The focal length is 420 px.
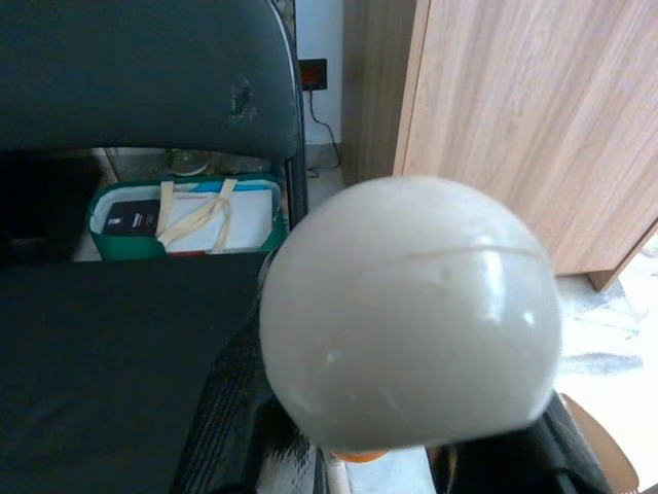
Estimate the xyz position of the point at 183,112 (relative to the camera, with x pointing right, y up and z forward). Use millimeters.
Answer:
(-129, 113, 357)

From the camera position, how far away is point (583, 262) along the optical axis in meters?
0.89

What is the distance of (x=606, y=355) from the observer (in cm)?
86.6

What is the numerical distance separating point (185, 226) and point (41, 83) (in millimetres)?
463

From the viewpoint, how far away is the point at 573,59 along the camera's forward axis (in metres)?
0.54

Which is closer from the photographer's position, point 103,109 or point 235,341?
point 235,341

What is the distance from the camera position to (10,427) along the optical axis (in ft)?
1.22

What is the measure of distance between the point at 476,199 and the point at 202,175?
0.93 meters

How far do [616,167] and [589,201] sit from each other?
0.243 ft

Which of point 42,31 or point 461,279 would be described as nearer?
point 461,279

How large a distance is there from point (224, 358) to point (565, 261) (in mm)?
955

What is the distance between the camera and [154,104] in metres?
0.35

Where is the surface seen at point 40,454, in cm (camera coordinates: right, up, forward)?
(-25.0, -17.8, 35.4)

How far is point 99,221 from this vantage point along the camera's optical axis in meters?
0.79

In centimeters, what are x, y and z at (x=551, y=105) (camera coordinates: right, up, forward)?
(30.8, 19.8, 59.0)

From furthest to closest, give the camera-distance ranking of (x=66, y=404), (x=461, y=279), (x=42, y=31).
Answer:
1. (x=66, y=404)
2. (x=42, y=31)
3. (x=461, y=279)

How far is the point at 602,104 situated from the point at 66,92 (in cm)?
66.6

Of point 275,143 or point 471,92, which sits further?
point 471,92

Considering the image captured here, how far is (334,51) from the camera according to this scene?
1.02 metres

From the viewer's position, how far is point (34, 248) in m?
0.88

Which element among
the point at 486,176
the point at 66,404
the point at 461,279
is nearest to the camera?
the point at 461,279

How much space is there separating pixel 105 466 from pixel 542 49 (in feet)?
2.14

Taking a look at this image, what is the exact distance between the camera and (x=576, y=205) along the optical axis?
754mm
